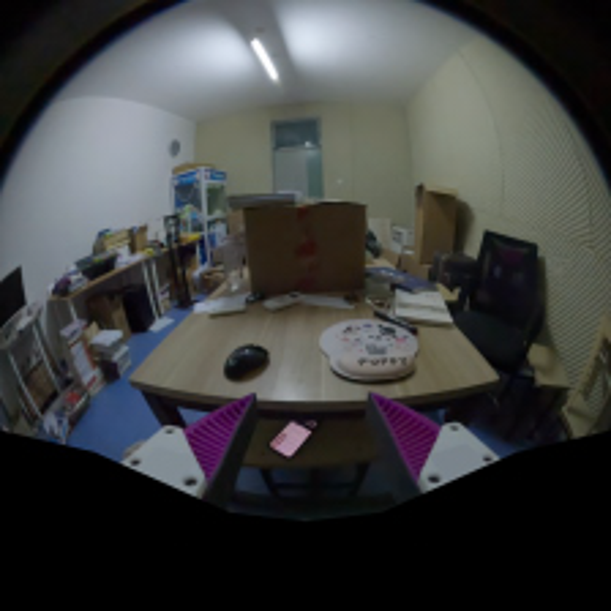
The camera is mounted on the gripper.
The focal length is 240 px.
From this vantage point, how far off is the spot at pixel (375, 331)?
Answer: 57.6 centimetres
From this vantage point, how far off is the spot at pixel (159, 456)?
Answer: 6.8 centimetres
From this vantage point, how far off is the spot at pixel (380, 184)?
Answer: 360.4 centimetres
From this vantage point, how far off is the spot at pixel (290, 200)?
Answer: 78.2 centimetres
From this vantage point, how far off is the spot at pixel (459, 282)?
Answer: 175.1 centimetres
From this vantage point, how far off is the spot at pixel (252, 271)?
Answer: 81.7 centimetres
